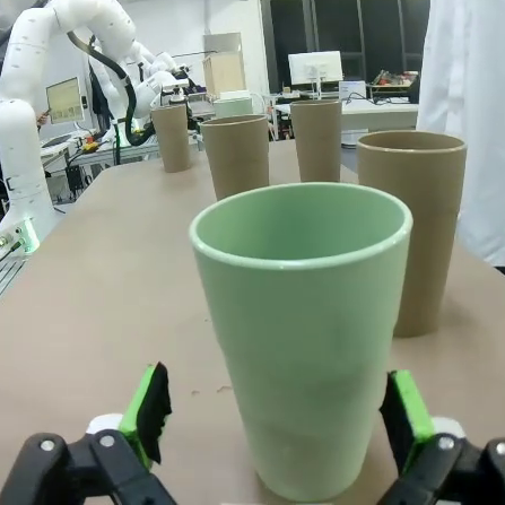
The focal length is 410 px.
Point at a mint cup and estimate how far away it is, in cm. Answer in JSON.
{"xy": [272, 268], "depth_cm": 12.5}
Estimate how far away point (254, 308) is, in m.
0.14
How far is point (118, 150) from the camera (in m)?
2.36
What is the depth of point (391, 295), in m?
0.14
